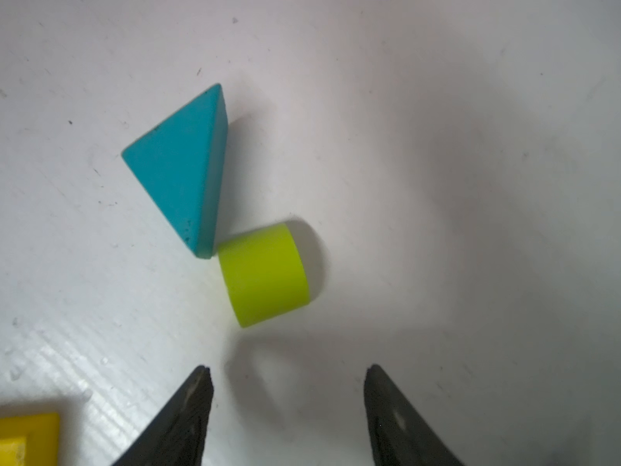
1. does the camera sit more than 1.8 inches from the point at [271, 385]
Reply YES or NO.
YES
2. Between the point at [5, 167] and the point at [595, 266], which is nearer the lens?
the point at [5, 167]
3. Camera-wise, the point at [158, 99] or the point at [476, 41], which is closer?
the point at [158, 99]
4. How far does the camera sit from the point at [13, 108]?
3.8 inches
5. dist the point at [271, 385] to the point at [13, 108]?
6.0 inches
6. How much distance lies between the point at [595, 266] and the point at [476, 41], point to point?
5.1 inches
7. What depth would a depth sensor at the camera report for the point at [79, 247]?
3.8 inches
